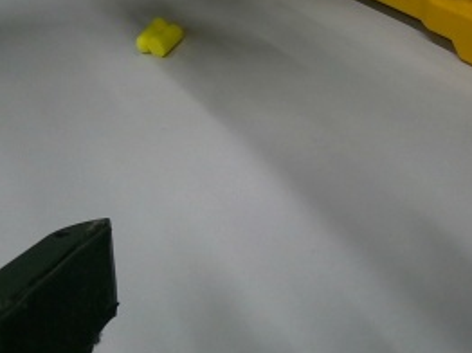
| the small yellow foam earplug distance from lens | 24.2 centimetres |
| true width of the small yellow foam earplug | 2.6 centimetres |
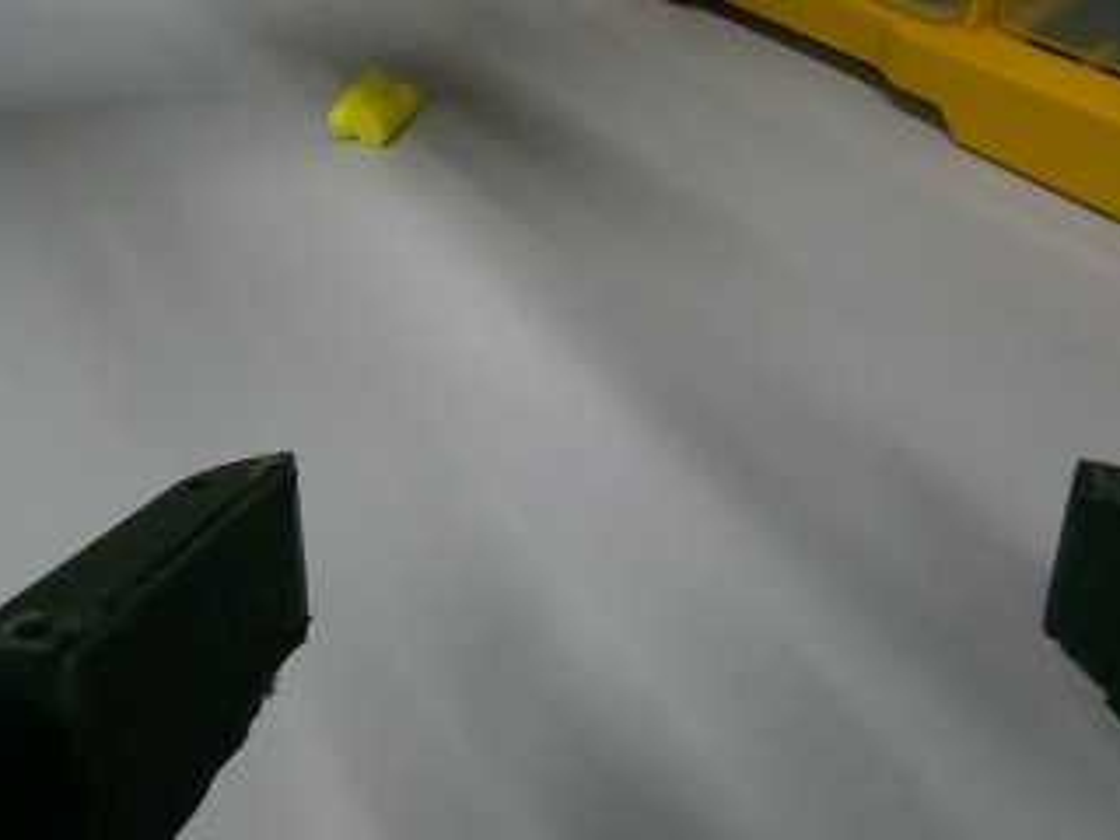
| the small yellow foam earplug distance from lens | 24.2 centimetres |
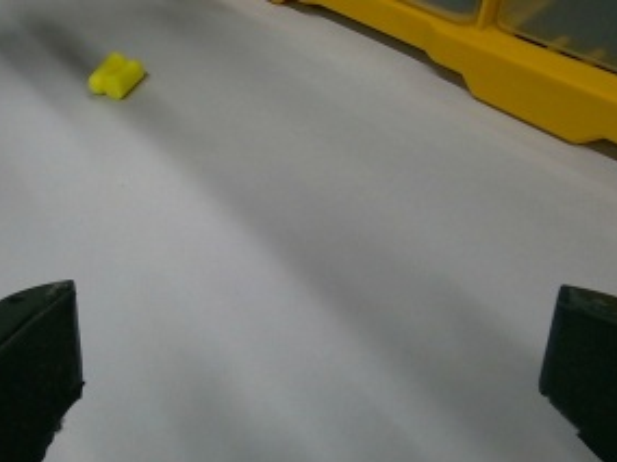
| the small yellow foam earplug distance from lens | 24.4 centimetres |
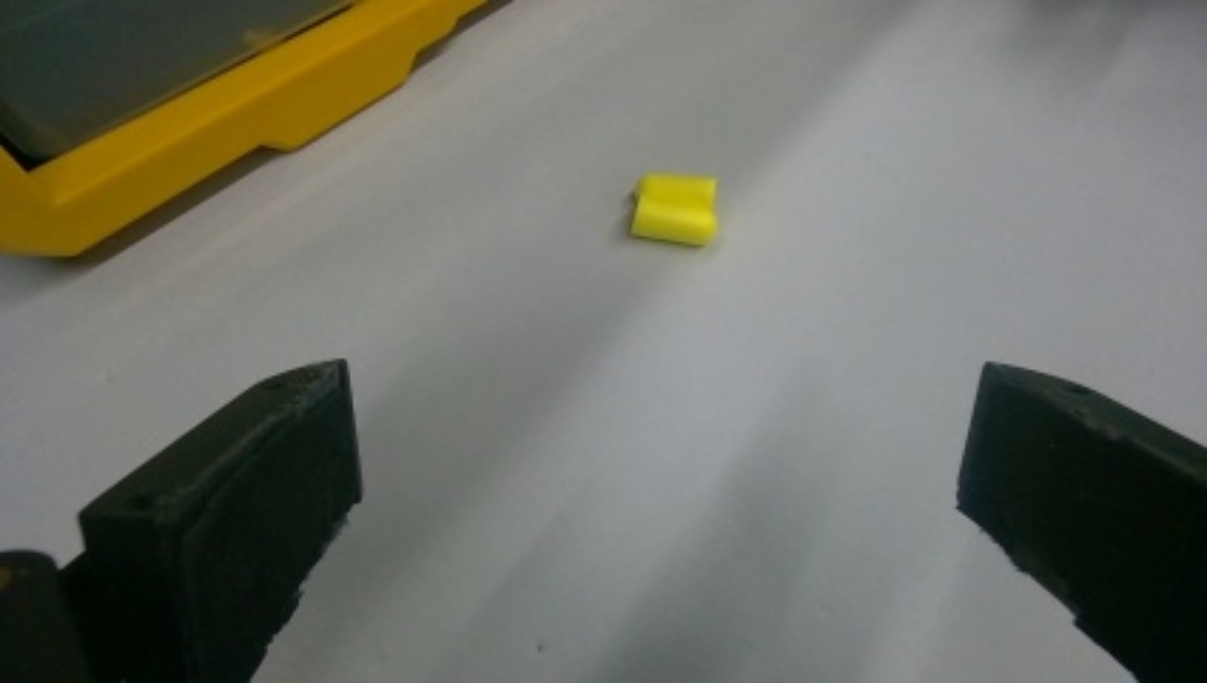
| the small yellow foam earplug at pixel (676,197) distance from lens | 18.7 centimetres |
